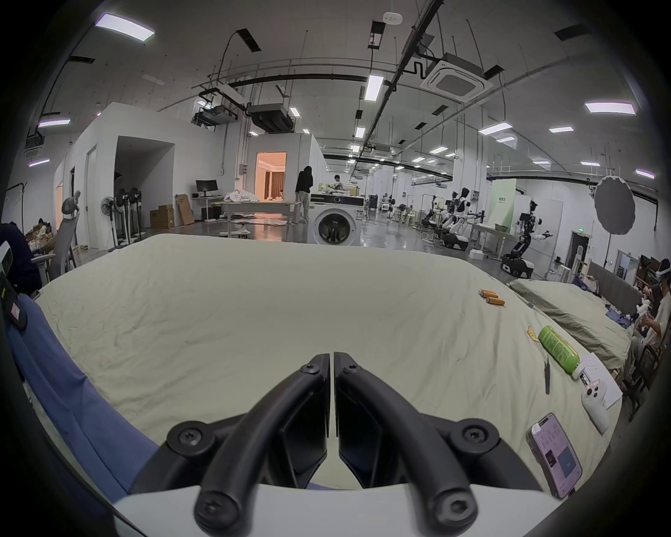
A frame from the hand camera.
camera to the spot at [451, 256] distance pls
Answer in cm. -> I'd say 376.4 cm.
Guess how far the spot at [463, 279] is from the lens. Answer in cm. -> Somewhere near 71.8 cm.
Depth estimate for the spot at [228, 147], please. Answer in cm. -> It's about 528.3 cm away.
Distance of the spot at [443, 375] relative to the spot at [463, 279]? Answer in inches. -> Somewhere around 23.0 in.
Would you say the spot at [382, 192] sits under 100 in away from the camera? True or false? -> false
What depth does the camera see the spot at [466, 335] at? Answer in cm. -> It's roughly 37.0 cm from the lens.
